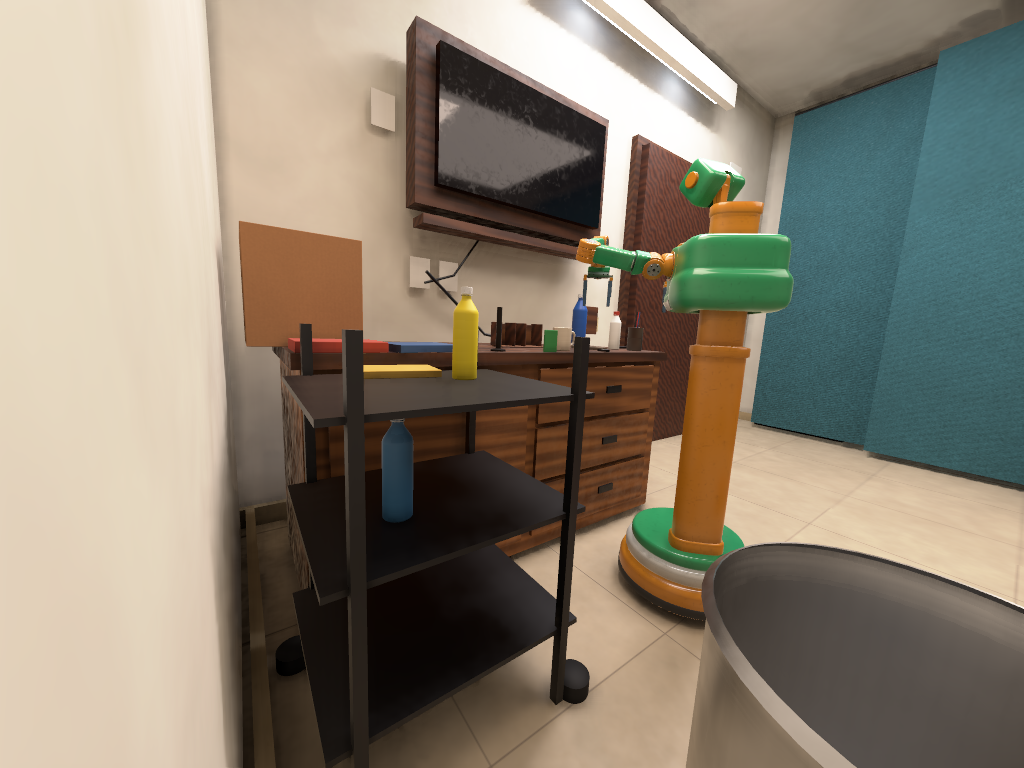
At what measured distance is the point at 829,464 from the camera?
267.3 centimetres

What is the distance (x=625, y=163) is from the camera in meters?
2.548

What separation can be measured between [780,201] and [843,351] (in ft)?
5.337

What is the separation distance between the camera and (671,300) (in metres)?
1.124

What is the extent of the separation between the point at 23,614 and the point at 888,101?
4.558m

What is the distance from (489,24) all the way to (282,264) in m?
1.750

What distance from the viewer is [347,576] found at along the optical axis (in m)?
0.557

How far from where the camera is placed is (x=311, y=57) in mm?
1458

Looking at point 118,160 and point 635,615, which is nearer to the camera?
point 118,160

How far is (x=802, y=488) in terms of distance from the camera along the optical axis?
2.216m

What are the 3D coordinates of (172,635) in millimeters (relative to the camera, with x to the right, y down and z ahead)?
(-181, 134, 200)

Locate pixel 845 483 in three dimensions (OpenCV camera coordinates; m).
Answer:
(2.069, 0.617, 2.326)

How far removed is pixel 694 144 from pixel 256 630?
3.843 meters

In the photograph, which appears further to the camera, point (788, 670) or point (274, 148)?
point (274, 148)

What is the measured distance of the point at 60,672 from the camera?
8.6cm

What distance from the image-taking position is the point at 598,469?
1.604 meters

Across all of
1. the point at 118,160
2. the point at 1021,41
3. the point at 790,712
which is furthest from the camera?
the point at 1021,41

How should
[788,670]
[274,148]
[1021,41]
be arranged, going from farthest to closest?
[1021,41] → [274,148] → [788,670]

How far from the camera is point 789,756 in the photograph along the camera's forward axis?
32.1 cm

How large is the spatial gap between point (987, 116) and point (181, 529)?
420.8 cm

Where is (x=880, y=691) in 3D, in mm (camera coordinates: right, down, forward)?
(560, 467, 569)

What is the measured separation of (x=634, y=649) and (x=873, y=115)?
4.152m

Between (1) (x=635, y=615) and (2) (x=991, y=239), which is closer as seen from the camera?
(1) (x=635, y=615)
